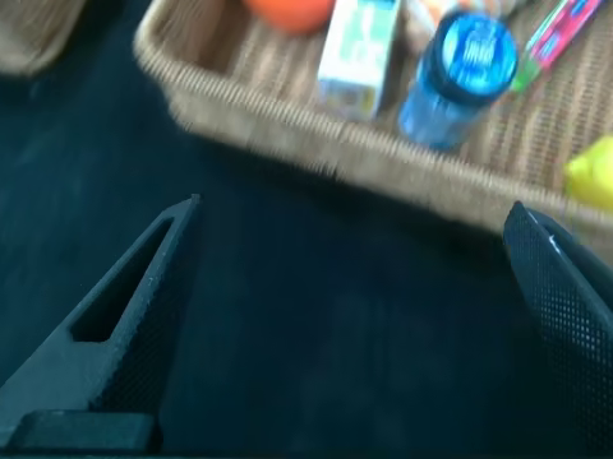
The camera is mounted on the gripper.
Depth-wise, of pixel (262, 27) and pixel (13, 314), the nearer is pixel (13, 314).
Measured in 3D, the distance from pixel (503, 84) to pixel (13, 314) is 0.33 m.
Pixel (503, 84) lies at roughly 0.21 m from the camera.
